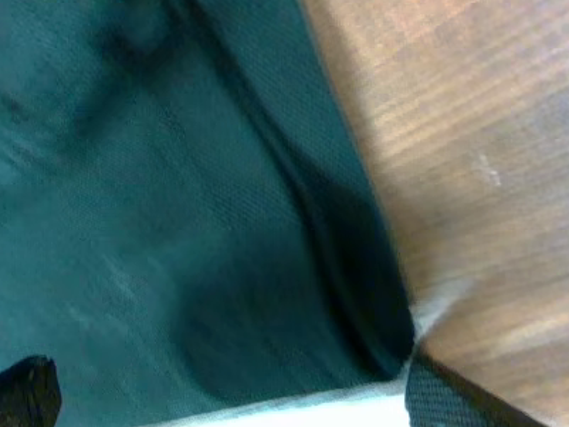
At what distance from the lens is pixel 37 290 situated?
0.133 metres

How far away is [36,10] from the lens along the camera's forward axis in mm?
105

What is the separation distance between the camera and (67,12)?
0.103 m

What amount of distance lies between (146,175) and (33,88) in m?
0.039

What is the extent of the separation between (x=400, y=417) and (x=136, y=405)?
0.075m

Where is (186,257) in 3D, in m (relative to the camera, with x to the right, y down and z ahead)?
(-0.024, 0.011, 0.112)

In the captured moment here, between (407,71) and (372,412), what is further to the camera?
(372,412)

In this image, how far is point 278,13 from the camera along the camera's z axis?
0.291ft

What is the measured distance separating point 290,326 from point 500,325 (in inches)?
1.69

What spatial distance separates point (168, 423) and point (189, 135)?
8.4 centimetres

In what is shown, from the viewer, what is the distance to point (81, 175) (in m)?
0.115

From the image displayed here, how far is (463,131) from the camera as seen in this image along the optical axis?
85mm

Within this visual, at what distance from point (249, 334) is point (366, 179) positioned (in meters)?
0.048

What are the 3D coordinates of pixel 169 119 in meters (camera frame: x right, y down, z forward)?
(-0.026, -0.021, 0.102)

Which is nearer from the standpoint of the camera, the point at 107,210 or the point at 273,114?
the point at 273,114

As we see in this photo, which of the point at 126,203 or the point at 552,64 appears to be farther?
the point at 126,203

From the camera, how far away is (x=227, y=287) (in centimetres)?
11.0

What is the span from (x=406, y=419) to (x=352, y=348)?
0.020 meters

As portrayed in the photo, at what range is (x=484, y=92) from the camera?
0.270 ft

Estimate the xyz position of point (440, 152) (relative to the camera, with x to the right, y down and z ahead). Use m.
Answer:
(0.028, -0.011, 0.087)

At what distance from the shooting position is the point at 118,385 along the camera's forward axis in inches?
5.21
